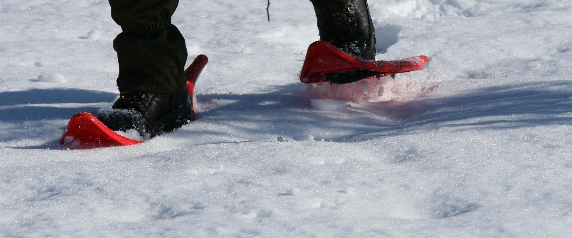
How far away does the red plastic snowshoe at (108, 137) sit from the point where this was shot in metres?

1.88

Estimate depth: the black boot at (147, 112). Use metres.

2.03

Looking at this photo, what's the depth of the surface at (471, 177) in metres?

1.56

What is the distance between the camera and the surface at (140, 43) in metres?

1.99

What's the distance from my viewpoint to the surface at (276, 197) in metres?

1.52

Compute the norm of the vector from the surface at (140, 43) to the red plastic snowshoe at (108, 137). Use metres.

0.30

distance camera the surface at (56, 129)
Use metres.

2.03

